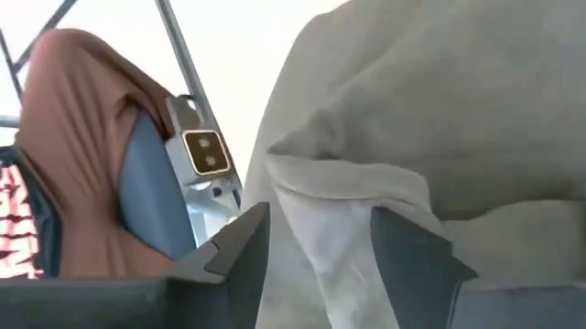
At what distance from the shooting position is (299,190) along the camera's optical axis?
11.1 cm

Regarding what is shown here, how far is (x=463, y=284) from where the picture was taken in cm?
5.7

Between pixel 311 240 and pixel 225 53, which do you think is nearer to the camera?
pixel 311 240

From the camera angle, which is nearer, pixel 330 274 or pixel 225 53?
pixel 330 274

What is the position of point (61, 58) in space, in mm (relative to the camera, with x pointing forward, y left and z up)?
(632, 501, 233)

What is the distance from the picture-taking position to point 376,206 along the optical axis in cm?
10.1

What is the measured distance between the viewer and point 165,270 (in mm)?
693

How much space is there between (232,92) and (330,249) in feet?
0.734

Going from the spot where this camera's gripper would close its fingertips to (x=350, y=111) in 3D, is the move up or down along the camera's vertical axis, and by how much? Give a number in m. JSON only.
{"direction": "up", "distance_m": 0.046}

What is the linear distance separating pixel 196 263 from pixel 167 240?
2.442 feet

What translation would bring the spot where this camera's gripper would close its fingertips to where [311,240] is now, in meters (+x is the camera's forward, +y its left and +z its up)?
(0.009, 0.004, -0.011)

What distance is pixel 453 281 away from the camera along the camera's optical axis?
0.060 meters

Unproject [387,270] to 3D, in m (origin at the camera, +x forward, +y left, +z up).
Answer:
(0.090, -0.029, -0.032)

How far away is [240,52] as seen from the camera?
0.945ft

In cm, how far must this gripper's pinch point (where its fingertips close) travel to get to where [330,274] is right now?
3.0

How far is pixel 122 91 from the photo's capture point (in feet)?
2.295

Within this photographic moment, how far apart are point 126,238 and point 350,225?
2.523 feet

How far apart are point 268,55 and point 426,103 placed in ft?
0.555

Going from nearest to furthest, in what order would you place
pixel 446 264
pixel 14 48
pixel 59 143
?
pixel 446 264, pixel 59 143, pixel 14 48

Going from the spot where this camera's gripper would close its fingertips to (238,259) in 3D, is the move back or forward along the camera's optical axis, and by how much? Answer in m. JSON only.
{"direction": "back", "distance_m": 0.044}

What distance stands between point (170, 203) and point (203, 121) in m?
0.522

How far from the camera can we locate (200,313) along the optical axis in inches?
1.77

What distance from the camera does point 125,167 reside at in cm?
73.4

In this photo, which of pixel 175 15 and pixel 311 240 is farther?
pixel 175 15

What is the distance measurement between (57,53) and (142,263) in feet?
1.638

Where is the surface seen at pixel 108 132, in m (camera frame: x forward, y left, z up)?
(0.706, 0.446, 0.082)

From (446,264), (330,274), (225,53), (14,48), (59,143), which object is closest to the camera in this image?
(446,264)
